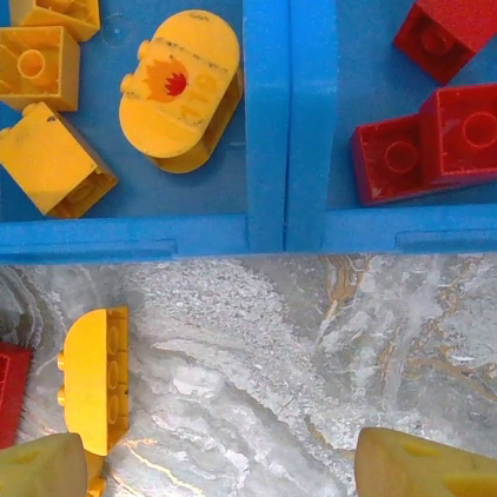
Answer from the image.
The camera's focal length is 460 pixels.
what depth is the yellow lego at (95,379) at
20 cm from the camera.

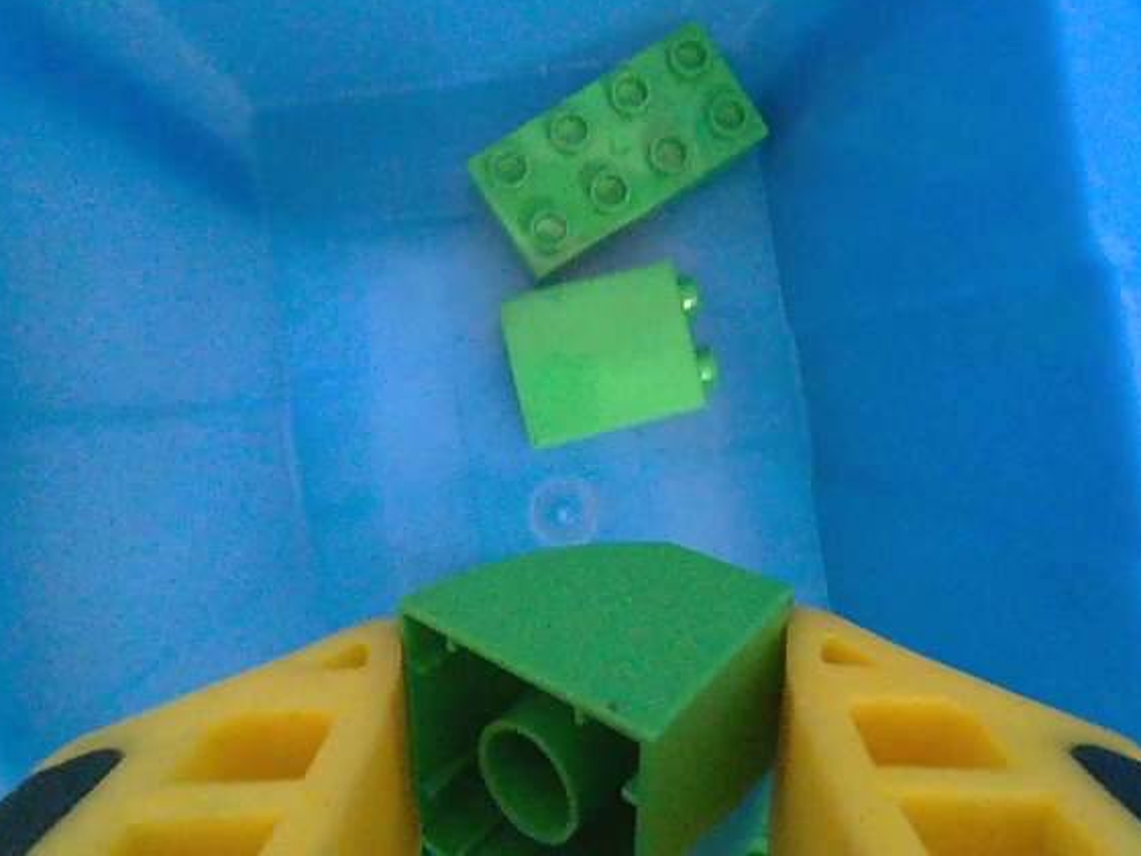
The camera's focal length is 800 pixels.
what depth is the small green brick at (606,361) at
17 cm from the camera.

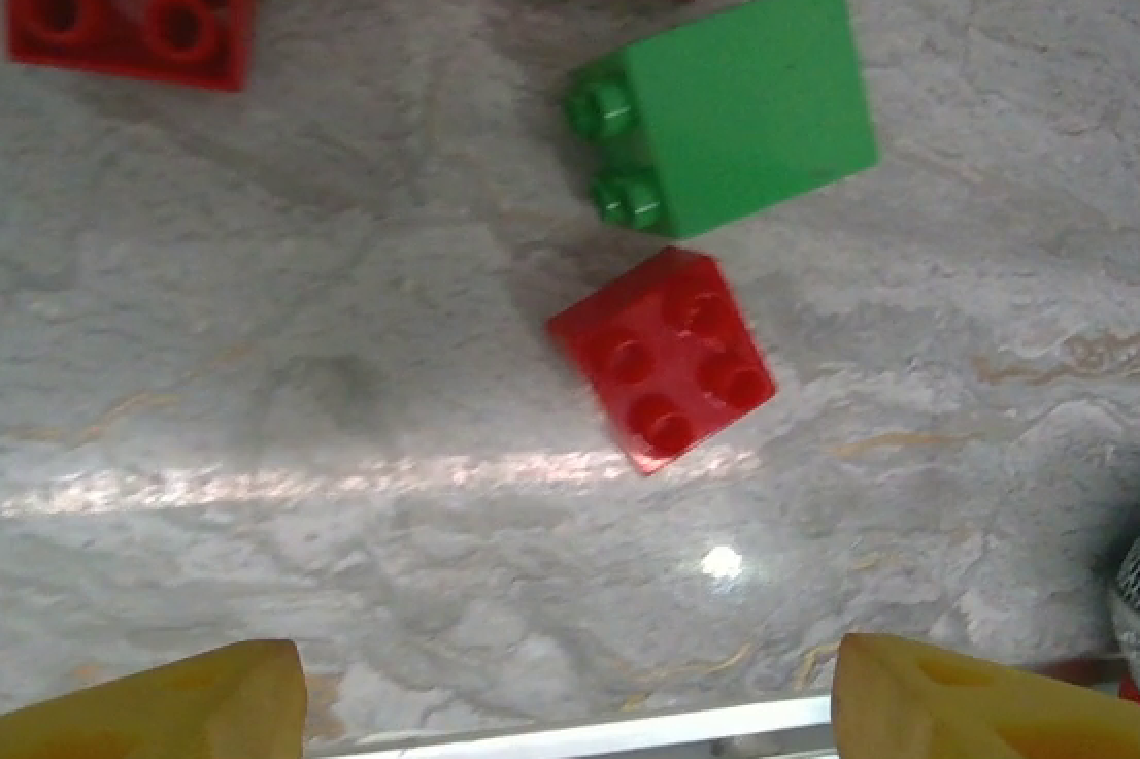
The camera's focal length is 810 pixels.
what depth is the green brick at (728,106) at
13 cm from the camera.

